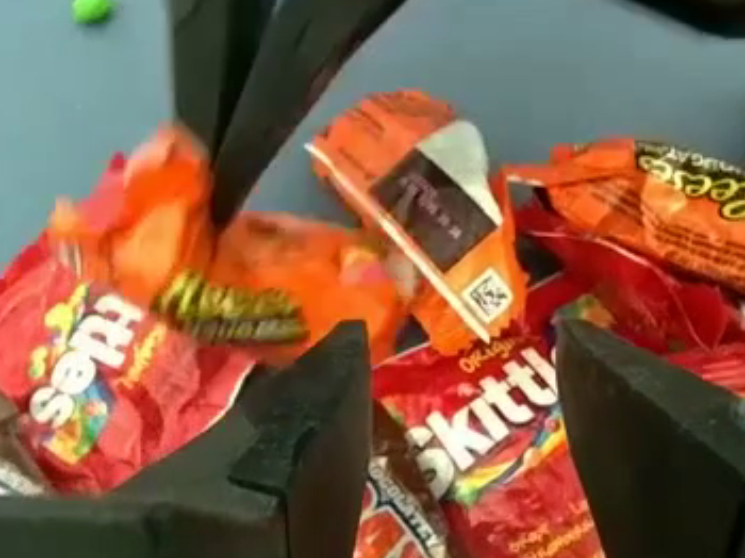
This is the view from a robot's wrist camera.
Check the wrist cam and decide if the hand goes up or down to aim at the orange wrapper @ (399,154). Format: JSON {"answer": "up"}
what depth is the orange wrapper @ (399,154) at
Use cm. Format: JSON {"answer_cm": 15.6}
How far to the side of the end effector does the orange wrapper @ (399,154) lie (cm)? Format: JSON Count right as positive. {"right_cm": -1.1}
